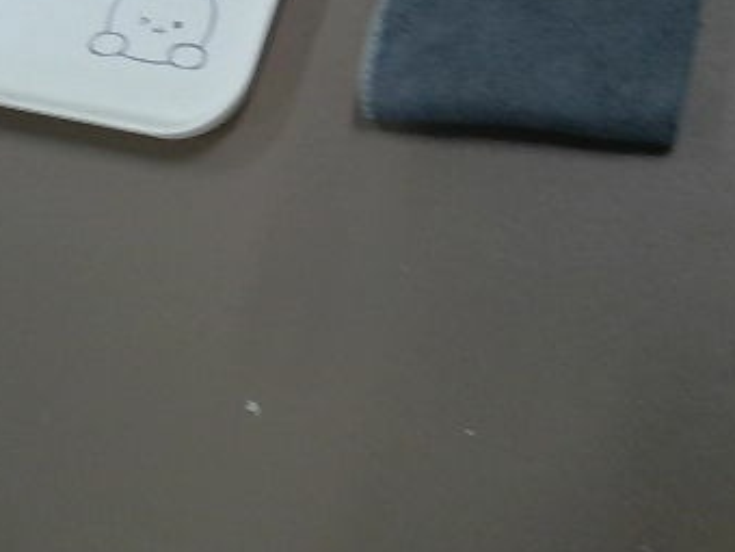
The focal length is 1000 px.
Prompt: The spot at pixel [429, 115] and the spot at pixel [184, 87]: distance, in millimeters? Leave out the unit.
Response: 112

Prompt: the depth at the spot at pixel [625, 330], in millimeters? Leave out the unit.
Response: 362

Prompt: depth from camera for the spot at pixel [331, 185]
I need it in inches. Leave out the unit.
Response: 15.9

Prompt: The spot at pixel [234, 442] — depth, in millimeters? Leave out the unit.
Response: 384

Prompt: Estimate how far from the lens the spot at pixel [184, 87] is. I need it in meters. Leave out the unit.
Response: 0.430

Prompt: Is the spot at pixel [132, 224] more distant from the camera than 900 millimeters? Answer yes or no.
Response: no

